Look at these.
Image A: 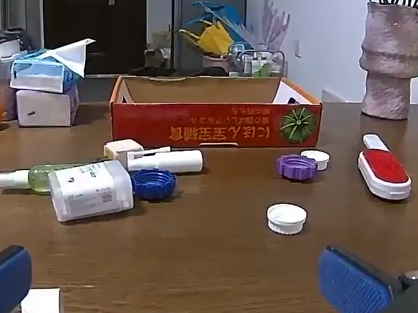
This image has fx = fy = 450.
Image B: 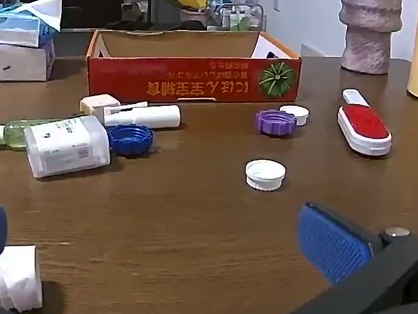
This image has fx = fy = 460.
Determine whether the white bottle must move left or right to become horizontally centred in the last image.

Right.

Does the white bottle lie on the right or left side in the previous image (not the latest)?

Left.

